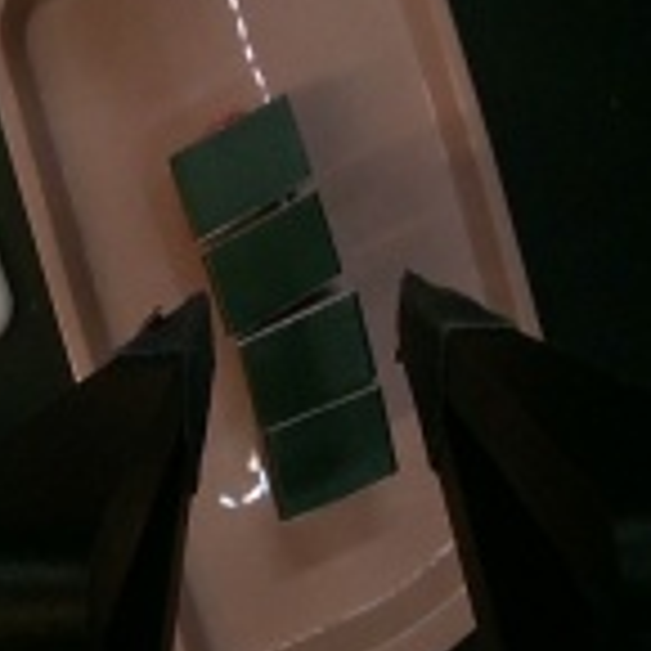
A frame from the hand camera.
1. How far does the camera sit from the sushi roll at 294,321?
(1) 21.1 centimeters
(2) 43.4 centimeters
1
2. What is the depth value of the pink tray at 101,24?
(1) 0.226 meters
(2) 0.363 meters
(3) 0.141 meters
1
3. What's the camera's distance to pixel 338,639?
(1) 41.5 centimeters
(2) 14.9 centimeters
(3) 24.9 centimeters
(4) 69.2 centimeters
3
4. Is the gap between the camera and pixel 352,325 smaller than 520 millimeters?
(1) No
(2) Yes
2
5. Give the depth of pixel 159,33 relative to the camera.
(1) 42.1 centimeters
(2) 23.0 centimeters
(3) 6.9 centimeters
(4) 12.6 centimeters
2
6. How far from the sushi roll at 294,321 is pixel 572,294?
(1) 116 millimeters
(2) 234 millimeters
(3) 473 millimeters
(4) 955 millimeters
1
